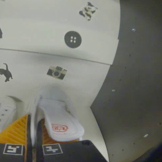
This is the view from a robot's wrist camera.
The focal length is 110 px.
(1) Camera distance of the white shelf seen at (x=45, y=41) in cm? Number only.
Solution: 20.1
(2) Depth of pixel (x=63, y=146) from the viewer in cm? Number only.
Solution: 7.4
(3) Work out how far pixel (x=44, y=79) is from the camera's viewpoint. In cm, please. Number only.
Solution: 24.4
(4) Depth of pixel (x=24, y=92) from the viewer in cm? Number only.
Solution: 24.6
(5) distance camera pixel (x=63, y=67)
In cm, please. Number only.
Solution: 24.4
(6) Check the photo: how much farther is pixel (x=78, y=76) than pixel (x=46, y=44) in cm? Number only.
Solution: 6.2
